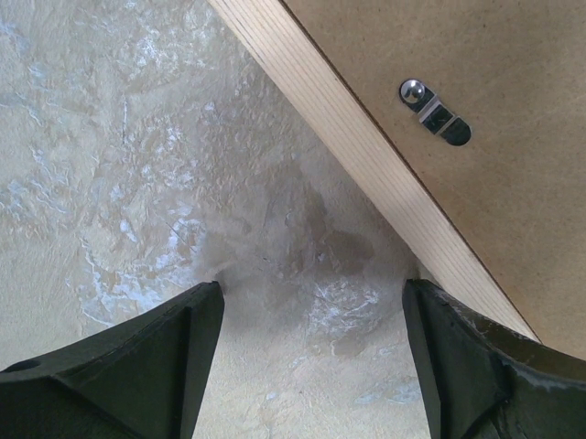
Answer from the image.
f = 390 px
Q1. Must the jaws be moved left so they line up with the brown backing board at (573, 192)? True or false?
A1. False

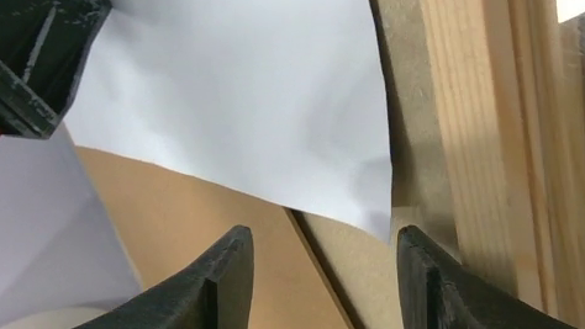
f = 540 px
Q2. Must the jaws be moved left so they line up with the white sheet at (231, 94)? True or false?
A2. True

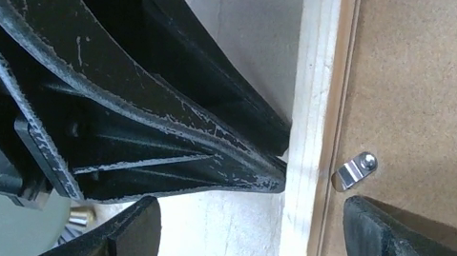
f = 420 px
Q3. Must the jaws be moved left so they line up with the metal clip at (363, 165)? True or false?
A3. False

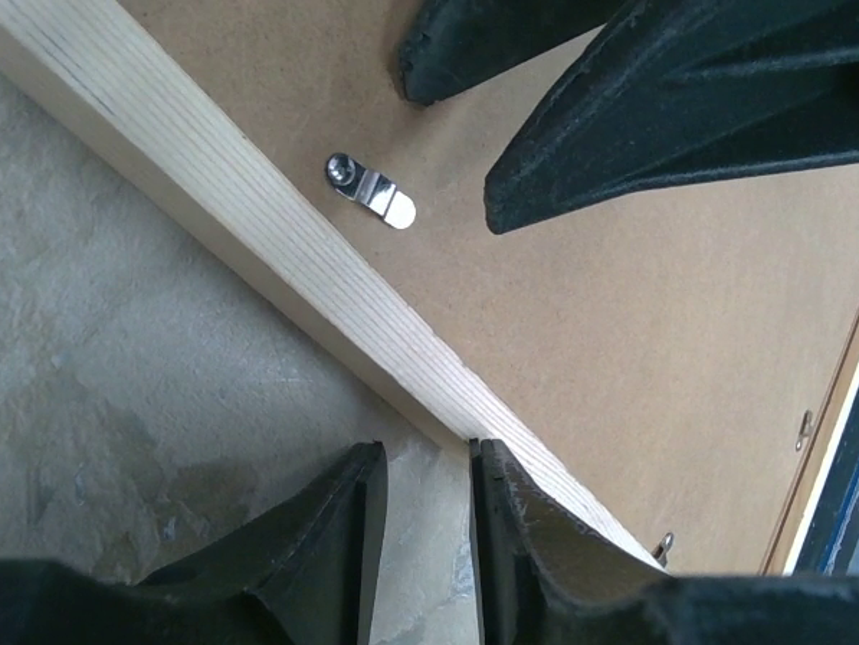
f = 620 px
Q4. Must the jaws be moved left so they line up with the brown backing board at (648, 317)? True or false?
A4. False

